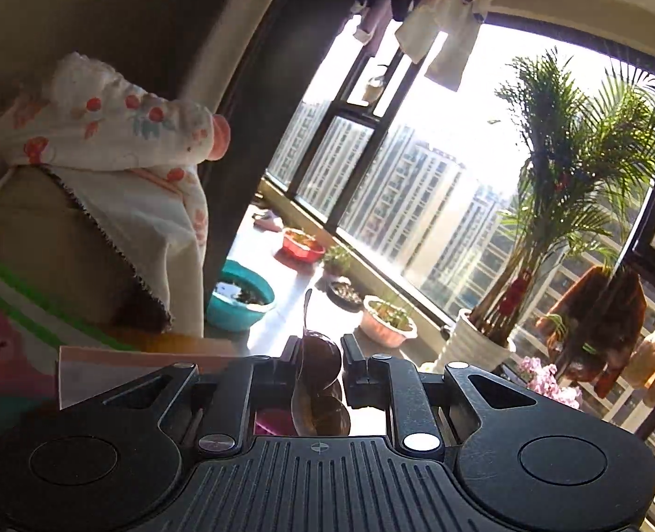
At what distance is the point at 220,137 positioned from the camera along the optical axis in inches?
16.57

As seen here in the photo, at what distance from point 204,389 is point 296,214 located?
9.580ft

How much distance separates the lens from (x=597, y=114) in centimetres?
131.9

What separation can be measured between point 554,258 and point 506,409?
170.3cm

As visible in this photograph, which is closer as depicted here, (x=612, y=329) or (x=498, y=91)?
(x=612, y=329)

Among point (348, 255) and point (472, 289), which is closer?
point (472, 289)

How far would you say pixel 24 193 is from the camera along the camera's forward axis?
0.237m

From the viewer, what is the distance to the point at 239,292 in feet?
4.699

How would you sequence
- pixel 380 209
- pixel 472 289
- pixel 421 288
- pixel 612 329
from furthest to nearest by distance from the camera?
pixel 380 209 > pixel 421 288 > pixel 472 289 > pixel 612 329

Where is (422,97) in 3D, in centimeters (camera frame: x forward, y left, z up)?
(235.1, -72.2, 127.2)

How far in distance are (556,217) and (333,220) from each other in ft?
5.816

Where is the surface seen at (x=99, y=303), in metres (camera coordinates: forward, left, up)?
(0.322, 0.249, -0.043)

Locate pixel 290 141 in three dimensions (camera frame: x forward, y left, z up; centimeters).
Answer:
(337.0, 37.4, 126.4)

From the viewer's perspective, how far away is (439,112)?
2252 mm

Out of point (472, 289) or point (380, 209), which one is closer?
point (472, 289)

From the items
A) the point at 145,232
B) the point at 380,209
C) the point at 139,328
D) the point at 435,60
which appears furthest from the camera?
the point at 380,209

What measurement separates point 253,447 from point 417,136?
261.3 centimetres

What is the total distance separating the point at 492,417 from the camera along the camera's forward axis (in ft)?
0.216

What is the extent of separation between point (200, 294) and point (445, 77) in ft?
6.390

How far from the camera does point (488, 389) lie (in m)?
0.081

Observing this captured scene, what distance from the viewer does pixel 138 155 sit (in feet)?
1.141

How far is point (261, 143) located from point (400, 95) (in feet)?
6.366

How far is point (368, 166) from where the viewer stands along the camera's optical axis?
261.1 centimetres
